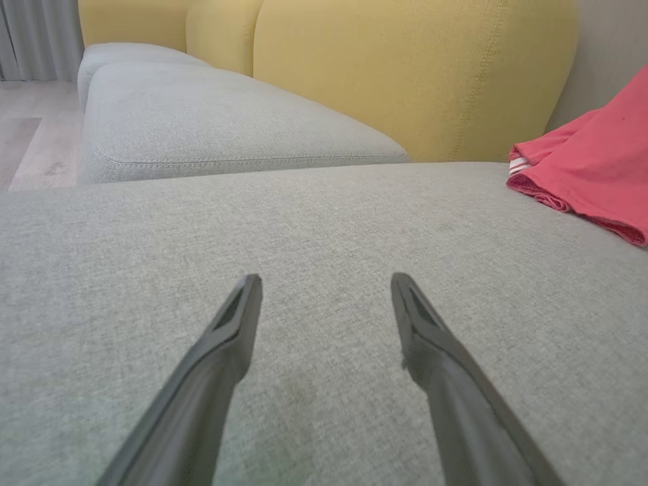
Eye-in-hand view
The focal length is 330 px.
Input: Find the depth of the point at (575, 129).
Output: 0.4 m
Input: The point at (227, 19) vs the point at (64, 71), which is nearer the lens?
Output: The point at (227, 19)
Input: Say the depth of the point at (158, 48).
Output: 1.8 m
